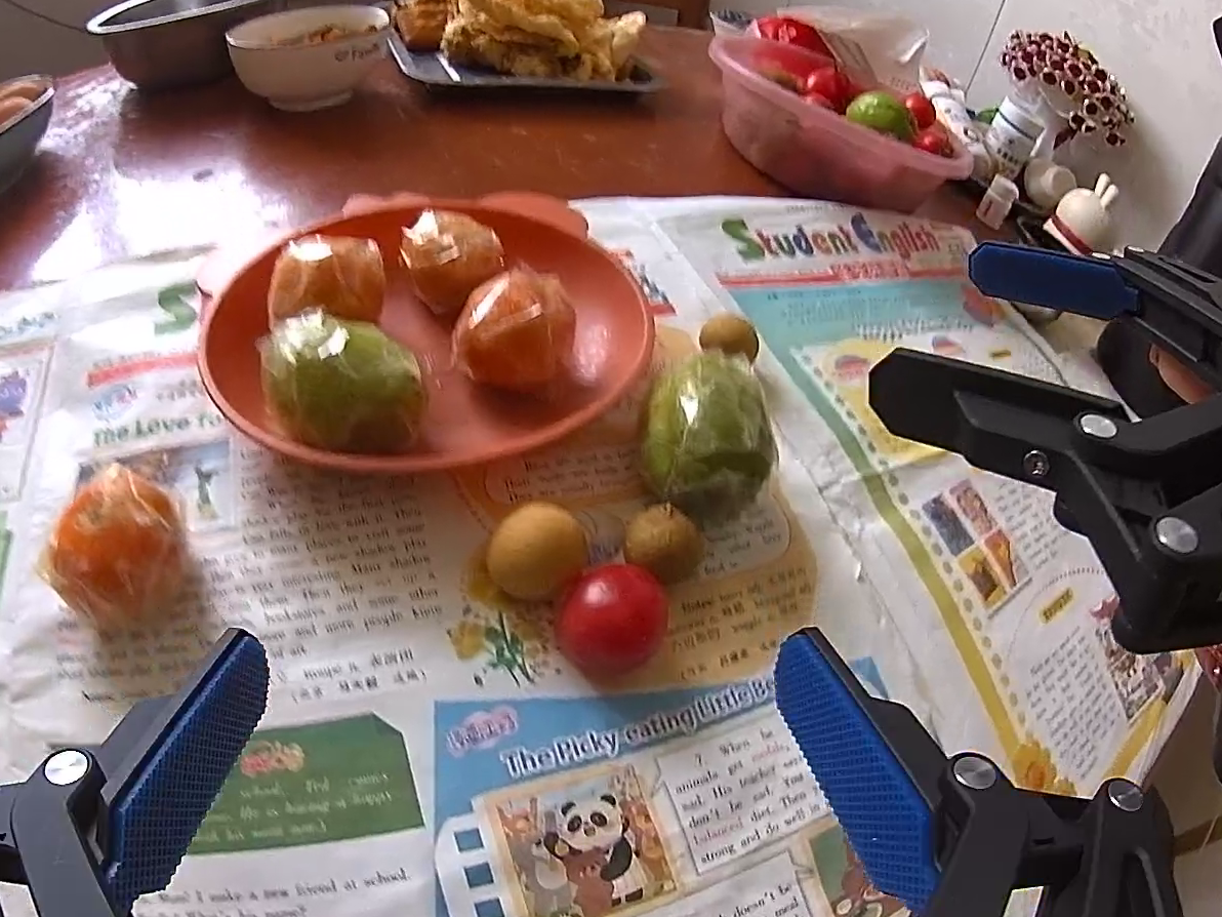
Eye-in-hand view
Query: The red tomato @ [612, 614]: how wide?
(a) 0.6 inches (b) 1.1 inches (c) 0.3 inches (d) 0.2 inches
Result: b
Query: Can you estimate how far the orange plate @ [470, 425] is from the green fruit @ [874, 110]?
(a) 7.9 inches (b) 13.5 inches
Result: b
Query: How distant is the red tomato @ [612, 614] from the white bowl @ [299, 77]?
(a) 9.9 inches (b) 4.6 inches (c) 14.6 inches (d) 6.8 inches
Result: c
